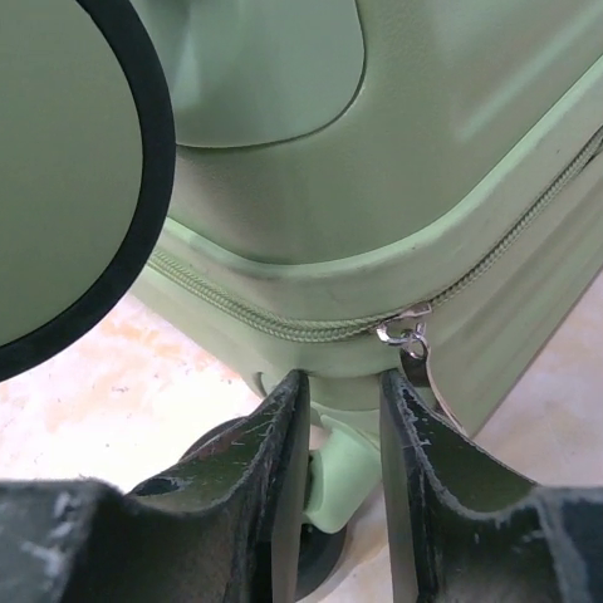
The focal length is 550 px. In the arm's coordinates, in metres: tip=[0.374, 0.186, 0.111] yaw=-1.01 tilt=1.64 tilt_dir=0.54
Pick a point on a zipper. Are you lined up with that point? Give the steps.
Zipper: pixel (299, 332)
Going straight down, the gripper lands at: (348, 386)
Gap right in the image ≈ -0.004 m
Gap up in the image ≈ -0.007 m (measured in the arm's xy plane; from this camera angle, the point appears above the landing spot)
Image right, in the arm's axes = (cos(yaw), sin(yaw)) = (cos(-1.01), sin(-1.01)) = (0.532, -0.847)
Image up, in the arm's axes = (-sin(yaw), cos(yaw)) = (0.847, 0.532)
Move = gap right × image right + gap up × image up = -0.004 × (0.532, -0.847) + (-0.007) × (0.847, 0.532) = (-0.008, 0.000) m
Goal = tip + move = (0.374, 0.186) + (-0.008, 0.000) = (0.366, 0.186) m
Length of the move = √((-0.008)² + 0.000²) = 0.008 m
Lined up (within 0.02 m)? 0.008 < 0.02, so yes
